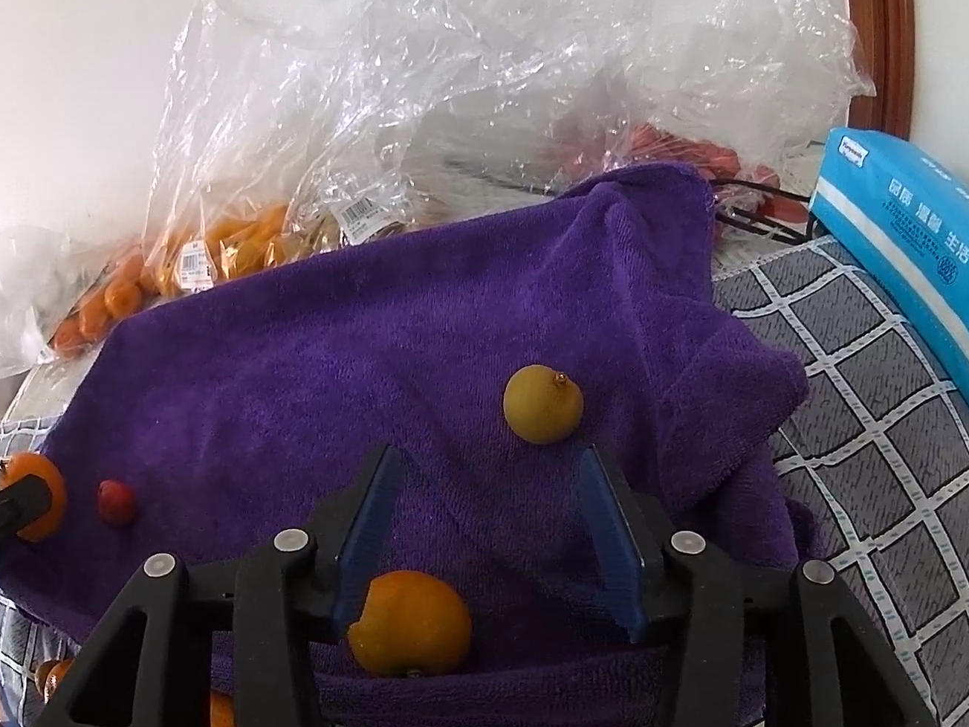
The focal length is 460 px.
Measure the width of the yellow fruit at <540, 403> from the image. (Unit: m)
Around 0.027 meters, I'd say.
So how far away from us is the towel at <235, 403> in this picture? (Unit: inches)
About 8.2 inches from the camera.
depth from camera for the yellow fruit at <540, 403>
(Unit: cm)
Depth: 14.9 centimeters.
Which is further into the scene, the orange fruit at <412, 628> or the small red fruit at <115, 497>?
The small red fruit, by depth.
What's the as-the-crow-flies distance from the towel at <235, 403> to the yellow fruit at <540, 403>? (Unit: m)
I'd say 0.160 meters.
